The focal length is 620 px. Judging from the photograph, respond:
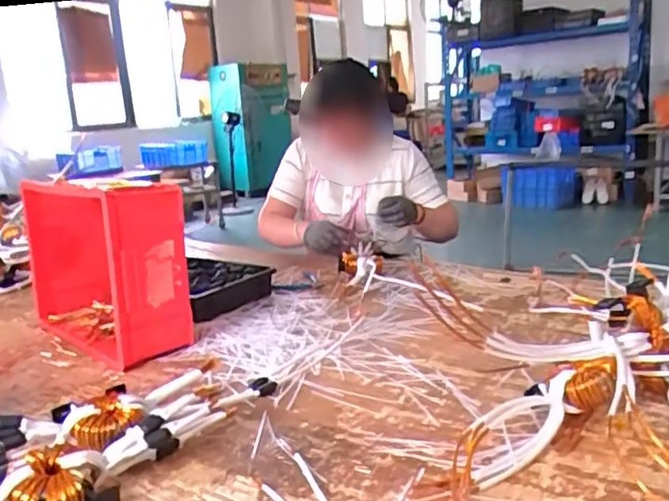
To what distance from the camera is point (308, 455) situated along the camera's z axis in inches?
29.25

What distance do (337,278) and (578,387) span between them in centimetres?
74.7

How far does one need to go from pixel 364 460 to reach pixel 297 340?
0.371 m

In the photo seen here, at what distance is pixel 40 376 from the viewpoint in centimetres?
101.7

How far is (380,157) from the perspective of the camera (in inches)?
67.80

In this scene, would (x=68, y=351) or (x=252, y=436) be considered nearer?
(x=252, y=436)

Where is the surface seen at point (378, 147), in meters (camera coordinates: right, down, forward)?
(0.120, -0.283, 1.699)

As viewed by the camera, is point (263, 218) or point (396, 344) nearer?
point (396, 344)

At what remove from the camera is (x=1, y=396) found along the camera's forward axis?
0.964 meters

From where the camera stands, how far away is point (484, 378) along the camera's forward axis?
2.954 feet

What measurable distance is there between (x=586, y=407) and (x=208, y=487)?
460 millimetres

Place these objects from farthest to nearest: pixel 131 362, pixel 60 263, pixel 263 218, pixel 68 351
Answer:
pixel 263 218 → pixel 60 263 → pixel 68 351 → pixel 131 362

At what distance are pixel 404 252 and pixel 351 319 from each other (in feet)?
2.256

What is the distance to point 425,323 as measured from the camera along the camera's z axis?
111.9cm

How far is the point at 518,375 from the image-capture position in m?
0.872

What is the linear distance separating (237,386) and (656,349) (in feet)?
1.885

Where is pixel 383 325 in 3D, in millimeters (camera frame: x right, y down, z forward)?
(89, 137, 1137)

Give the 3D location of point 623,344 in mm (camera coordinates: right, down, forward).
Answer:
(362, 118, 777)

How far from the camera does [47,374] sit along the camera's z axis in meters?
1.025

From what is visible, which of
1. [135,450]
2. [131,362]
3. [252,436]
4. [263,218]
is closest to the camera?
[135,450]

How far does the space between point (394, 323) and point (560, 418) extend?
421 millimetres

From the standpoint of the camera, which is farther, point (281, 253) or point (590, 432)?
point (281, 253)

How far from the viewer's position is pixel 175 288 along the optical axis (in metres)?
1.059
